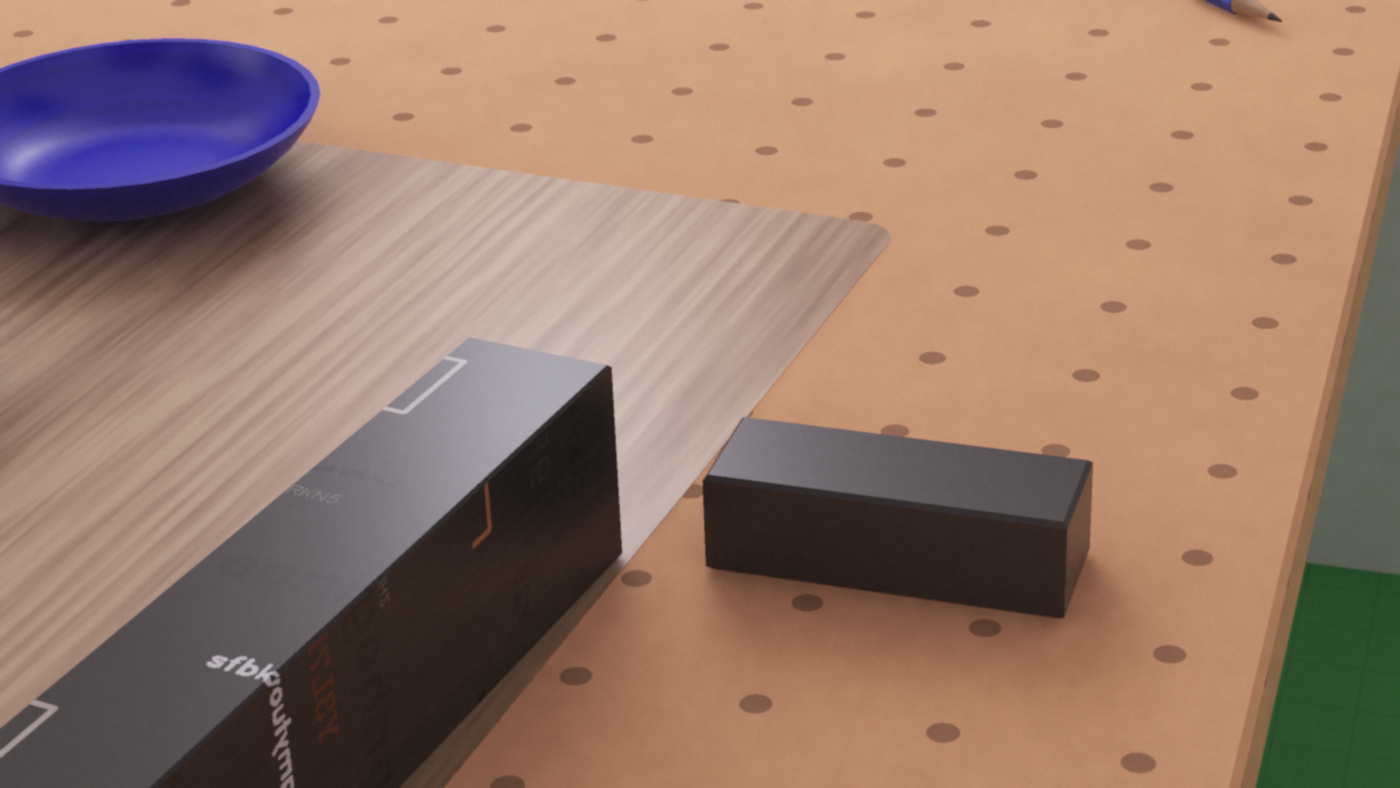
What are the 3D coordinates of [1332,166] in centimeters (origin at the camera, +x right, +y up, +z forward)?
(19.1, 6.9, 80.9)

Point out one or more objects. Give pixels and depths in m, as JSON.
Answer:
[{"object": "block", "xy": [899, 516], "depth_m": 0.597}]

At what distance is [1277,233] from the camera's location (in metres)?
0.769

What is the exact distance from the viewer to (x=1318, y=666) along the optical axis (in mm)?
2001

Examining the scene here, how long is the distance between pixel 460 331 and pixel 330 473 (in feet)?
0.565

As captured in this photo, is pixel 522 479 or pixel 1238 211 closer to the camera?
pixel 522 479

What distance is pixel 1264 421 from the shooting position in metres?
0.673

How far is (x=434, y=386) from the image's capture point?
59.6cm

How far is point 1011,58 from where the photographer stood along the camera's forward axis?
896mm

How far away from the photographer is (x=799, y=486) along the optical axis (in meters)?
0.603

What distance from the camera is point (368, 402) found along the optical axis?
69.8 centimetres

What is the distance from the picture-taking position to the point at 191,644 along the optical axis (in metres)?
0.508

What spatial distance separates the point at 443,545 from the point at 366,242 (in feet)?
0.831

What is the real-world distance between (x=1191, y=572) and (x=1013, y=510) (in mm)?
51

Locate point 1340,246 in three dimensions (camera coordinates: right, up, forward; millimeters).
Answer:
(182, 42, 760)

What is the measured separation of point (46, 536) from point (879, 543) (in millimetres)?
202

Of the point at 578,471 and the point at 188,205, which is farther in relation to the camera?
the point at 188,205

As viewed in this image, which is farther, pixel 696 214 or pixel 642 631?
pixel 696 214
